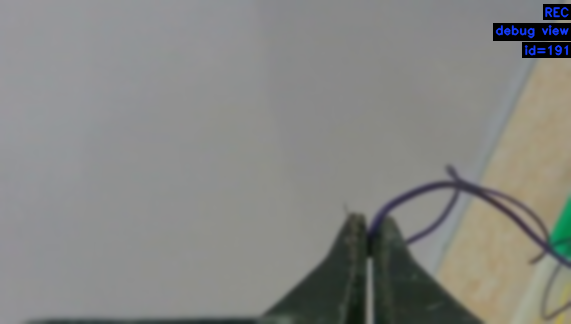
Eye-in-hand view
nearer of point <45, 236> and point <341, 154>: Point <45, 236>.
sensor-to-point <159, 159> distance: 26.4 inches.
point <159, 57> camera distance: 26.0 inches.
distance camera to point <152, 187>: 26.4 inches.
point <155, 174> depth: 26.4 inches.
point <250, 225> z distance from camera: 28.2 inches.
